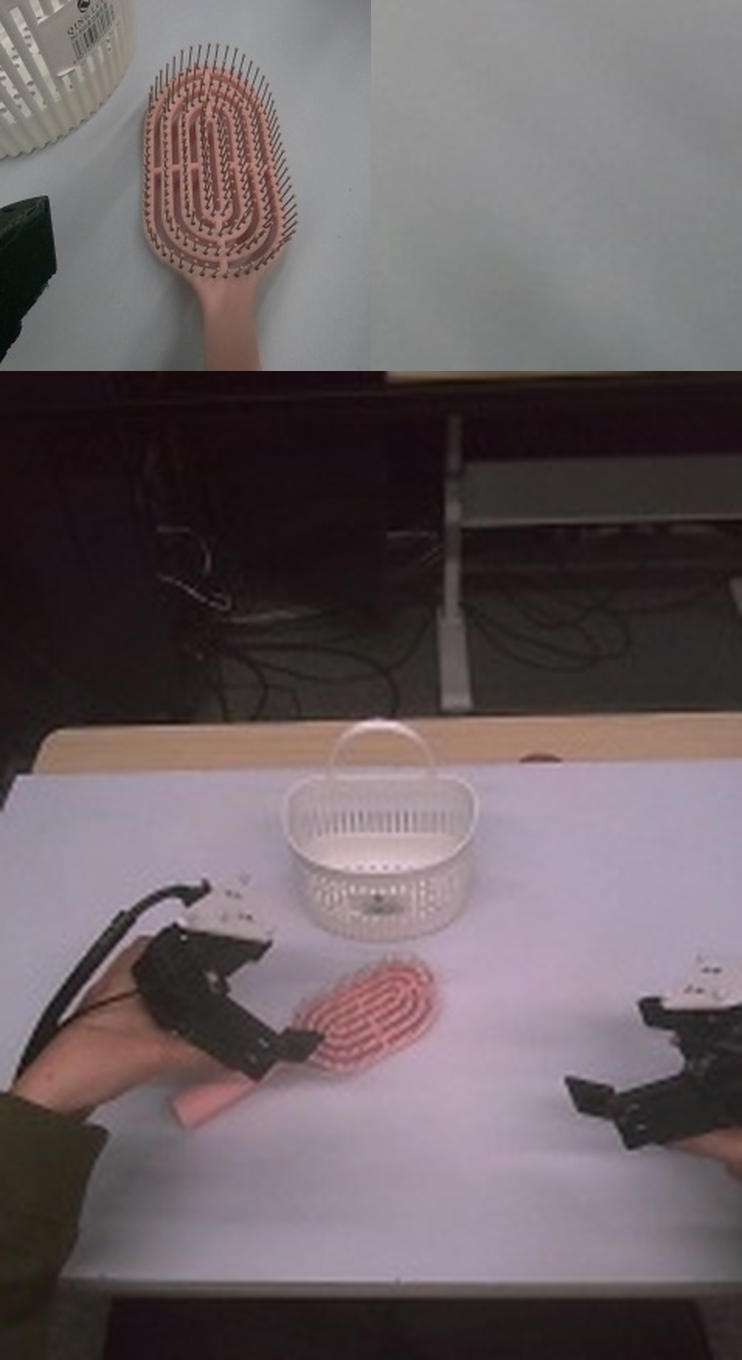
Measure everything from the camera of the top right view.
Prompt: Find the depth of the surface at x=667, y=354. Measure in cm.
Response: Somewhere near 14.9 cm.

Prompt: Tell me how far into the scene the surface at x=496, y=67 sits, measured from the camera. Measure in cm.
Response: Roughly 18.7 cm.

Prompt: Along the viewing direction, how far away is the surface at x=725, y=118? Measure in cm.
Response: 17.1 cm from the camera.

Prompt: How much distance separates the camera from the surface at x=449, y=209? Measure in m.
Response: Close to 0.170 m.

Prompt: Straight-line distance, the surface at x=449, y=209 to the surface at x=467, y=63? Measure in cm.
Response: Straight line: 3.9 cm.

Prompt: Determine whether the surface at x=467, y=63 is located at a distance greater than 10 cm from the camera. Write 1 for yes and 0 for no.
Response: 1

